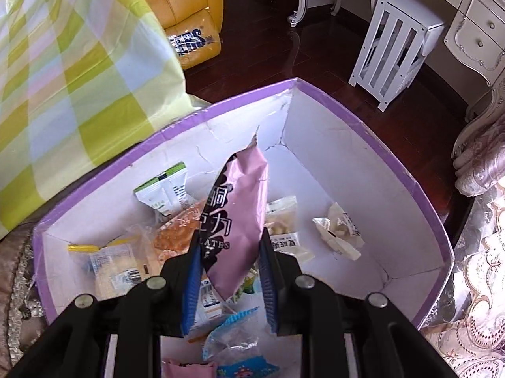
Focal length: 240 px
The depth of the purple-rimmed box is 27 cm.
The depth of the pink snack packet @ (x=233, y=214) is 11 cm.
The depth of the yellow checked cloth is 22 cm.
The width across the pink snack packet @ (x=233, y=214) works out to 3 cm.
The direct distance between the purple-rimmed box @ (x=323, y=157) and the pink snack packet @ (x=233, y=214) works out to 19 cm.
